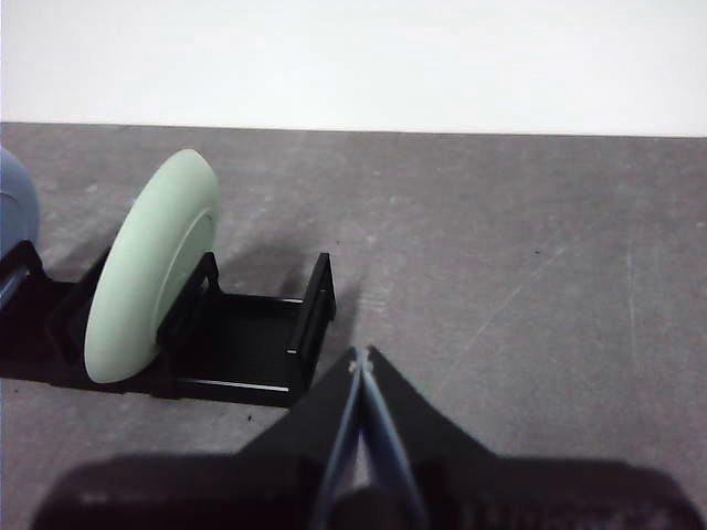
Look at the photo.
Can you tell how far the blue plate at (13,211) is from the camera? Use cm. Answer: 46.3 cm
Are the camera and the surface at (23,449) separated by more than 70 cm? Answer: No
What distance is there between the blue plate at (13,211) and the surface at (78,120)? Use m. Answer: 0.477 m
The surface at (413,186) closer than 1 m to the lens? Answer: Yes
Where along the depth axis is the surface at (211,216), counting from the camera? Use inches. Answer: 16.4 in
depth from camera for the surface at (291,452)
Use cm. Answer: 7.8 cm
